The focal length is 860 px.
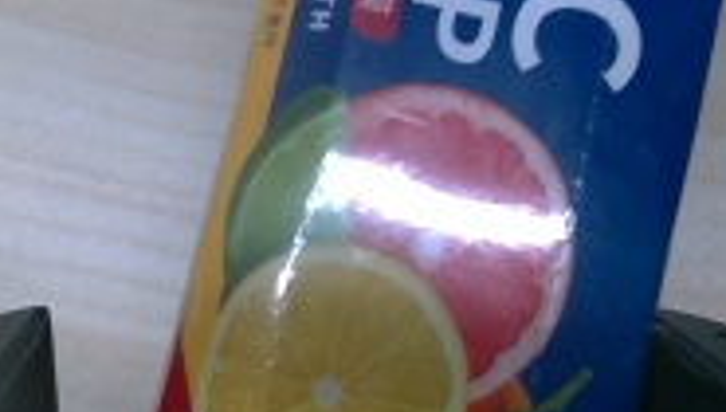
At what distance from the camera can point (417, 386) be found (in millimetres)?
89

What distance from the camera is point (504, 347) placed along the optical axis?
0.091 meters

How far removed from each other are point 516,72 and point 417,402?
0.037m

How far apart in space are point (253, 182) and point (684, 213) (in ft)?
0.274

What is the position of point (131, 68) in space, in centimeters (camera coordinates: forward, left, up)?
(14.9, 4.1, 2.4)

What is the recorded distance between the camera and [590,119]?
97 millimetres

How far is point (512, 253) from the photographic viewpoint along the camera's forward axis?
0.093m

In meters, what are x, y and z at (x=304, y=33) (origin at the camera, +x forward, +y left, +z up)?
(0.099, 0.007, 0.019)

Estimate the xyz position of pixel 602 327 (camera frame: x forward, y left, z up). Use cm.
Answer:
(9.4, -2.5, -1.3)

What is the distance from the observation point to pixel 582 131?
0.317 feet

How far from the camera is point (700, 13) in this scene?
0.102 metres

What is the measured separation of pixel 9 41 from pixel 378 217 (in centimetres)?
9.1

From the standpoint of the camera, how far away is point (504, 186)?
0.094 meters

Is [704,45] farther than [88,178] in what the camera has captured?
No

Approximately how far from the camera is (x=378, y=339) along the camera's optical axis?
0.295ft

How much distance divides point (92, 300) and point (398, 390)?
73 millimetres

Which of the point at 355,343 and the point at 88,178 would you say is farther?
the point at 88,178

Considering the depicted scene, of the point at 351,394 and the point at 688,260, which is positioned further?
the point at 688,260

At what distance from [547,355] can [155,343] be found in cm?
7.3

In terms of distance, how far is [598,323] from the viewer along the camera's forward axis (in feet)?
0.308

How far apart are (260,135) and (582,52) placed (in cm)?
3.6
